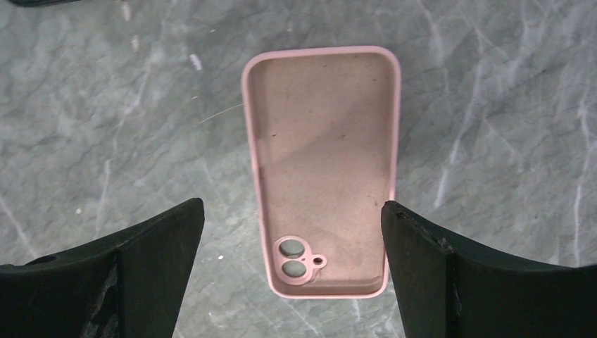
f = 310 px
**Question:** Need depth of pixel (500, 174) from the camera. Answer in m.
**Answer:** 0.170 m

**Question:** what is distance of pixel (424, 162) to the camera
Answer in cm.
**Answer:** 17.0 cm

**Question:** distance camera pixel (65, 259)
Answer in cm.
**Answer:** 7.5 cm

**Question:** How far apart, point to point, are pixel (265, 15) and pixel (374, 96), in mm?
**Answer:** 66 mm

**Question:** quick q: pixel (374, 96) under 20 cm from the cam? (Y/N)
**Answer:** Y

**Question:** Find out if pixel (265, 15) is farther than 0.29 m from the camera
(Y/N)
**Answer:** N

